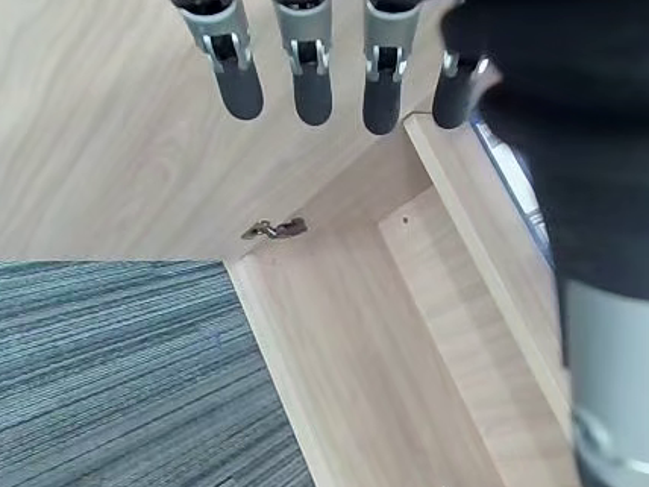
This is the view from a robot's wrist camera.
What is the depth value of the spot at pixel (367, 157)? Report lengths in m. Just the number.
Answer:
0.554
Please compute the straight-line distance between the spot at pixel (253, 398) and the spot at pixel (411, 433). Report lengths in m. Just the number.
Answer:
0.231
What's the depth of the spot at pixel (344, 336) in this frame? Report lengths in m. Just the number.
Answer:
0.691
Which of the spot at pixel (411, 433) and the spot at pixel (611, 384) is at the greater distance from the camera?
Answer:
spot at pixel (411, 433)
